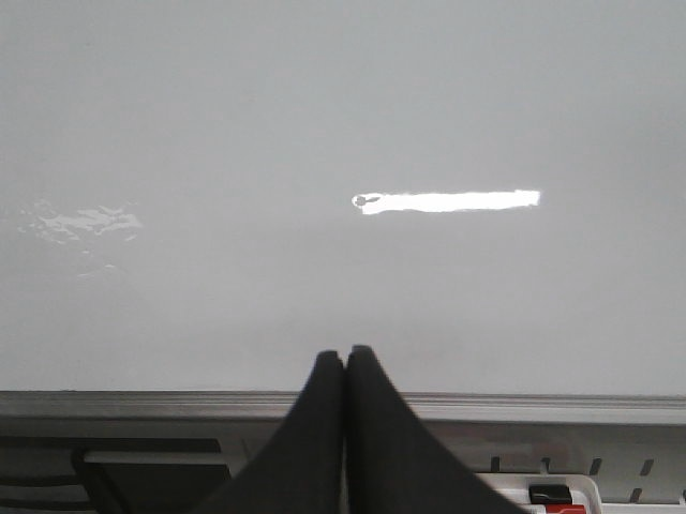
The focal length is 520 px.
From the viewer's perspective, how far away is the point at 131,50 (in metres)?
0.359

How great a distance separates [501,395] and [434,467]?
0.966ft

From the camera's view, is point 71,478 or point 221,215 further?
point 71,478

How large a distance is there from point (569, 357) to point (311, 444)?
30.2 centimetres

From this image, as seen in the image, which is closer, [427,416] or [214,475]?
[427,416]

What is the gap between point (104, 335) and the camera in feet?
1.227

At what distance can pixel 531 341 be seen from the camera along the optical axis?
339mm

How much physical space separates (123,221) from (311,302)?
0.143m

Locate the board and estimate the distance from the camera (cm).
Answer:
(445, 199), 34.1 cm

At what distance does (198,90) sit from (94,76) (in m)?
0.075

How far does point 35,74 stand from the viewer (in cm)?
36.9

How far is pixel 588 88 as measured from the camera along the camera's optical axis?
32.8cm

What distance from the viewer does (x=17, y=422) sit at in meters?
0.385

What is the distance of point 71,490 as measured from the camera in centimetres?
49.5

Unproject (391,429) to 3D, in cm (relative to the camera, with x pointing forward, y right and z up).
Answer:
(8.0, 0.7, -2.8)

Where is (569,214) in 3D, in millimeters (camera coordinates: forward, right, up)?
(333, 140, 20)

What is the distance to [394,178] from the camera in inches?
13.53

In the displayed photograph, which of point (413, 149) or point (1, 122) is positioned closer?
point (413, 149)
